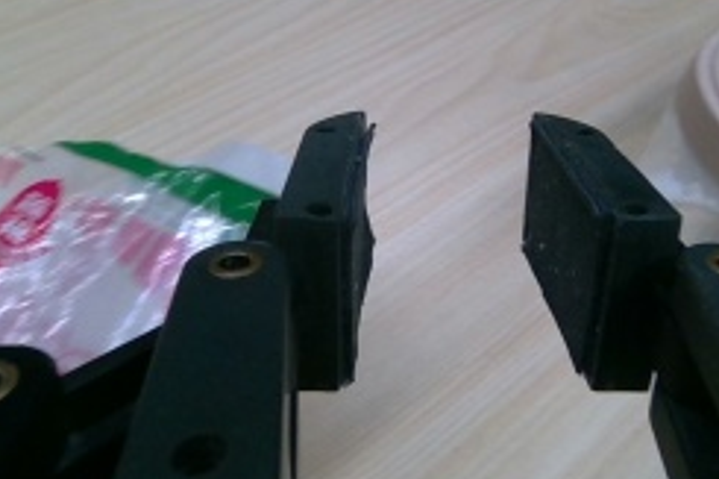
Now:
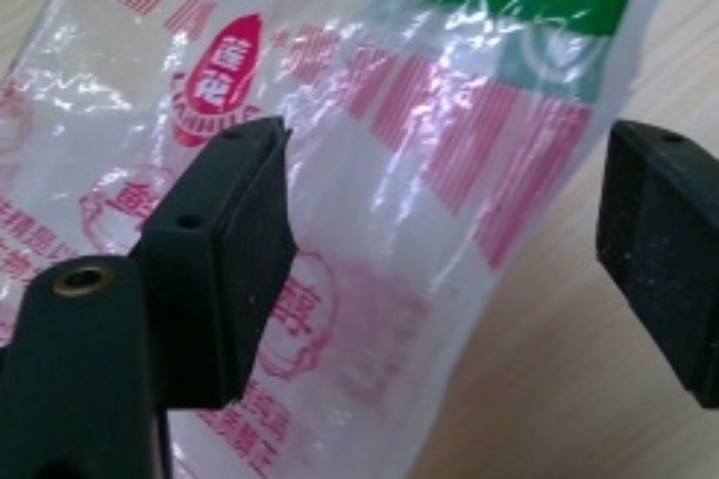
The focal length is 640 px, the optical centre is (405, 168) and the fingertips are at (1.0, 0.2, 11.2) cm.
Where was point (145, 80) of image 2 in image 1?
out of view
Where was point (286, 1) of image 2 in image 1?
[82, 175]
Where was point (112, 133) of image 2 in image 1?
out of view
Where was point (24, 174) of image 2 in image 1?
out of view
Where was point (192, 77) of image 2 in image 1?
out of view
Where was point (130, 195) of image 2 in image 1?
out of view
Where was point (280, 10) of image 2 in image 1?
[77, 181]
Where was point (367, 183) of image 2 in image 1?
[123, 310]
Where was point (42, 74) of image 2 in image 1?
out of view
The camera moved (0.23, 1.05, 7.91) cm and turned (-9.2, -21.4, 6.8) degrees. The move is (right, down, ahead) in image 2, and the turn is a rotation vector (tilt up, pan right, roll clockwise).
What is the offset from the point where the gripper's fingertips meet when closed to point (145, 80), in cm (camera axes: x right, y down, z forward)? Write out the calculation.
In image 1: out of view, so can't triangulate
Estimated depth ≈ 13.3 cm
Right of the camera = (x − centre x) × depth / focal length = (145 − 405) × 13.3 / 640 = -5.4 cm
Down from the camera = (y − centre y) × depth / focal length = (80 − 168) × 13.3 / 640 = -1.8 cm
From the fingertips = (right, down, depth) − fingertips = (-5.4, -1.8, 13.3) − (1.0, 0.2, 11.2) = (-6.4, -2.0, 2.1) cm
If I closed now, would that point be between the fingertips? no
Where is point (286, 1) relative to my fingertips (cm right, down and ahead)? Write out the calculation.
In image 1: (82, 175)
Lens distortion: small
Corrected for the turn = (82, 175) rotated by (9.2, 21.4, -6.8) degrees = (340, 97)
Parallax in y = 97 − 1 = 96 px
Pixels from centre = 97 − 168 = -71 px
Depth = (focal length × move down − pixels from centre × move ahead) / parallax = (640 × 1.05 − (-71) × 7.91) / 96 = (672 − (-561.61)) / 96 = 1233.61 / 96 = 12.9 cm
Right of the camera = (x − centre x) × depth / focal length = (286 − 405) × 12.9 / 640 = -2.4 cm
Down from the camera = (y − centre y) × depth / focal length = (1 − 168) × 12.9 / 640 = -3.4 cm
From the fingertips = (right, down, depth) − fingertips = (-2.4, -3.4, 12.9) − (1.0, 0.2, 11.2) = (-3.4, -3.6, 1.7) cm
If I closed now, would that point be between the fingertips? no
